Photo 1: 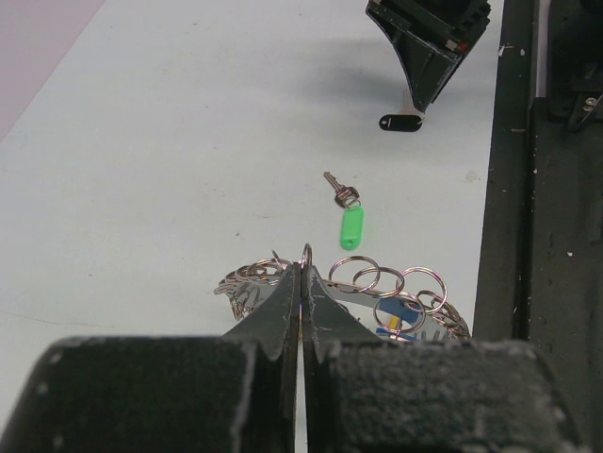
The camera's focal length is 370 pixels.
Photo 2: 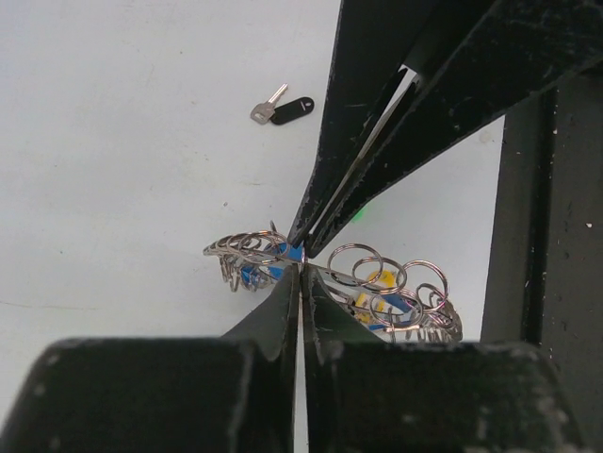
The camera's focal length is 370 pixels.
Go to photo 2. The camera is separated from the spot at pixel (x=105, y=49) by 46 cm.
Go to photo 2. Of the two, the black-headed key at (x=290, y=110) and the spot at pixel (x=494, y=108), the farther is the black-headed key at (x=290, y=110).
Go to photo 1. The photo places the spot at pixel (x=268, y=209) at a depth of 41 cm.
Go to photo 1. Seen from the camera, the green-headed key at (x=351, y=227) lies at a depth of 38 cm.
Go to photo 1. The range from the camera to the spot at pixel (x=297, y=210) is 40 cm.
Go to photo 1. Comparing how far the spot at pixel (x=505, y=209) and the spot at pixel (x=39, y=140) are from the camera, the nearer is the spot at pixel (x=505, y=209).
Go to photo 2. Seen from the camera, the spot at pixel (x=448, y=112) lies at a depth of 9 cm.
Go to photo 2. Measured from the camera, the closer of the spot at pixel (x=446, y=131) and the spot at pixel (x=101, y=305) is the spot at pixel (x=446, y=131).
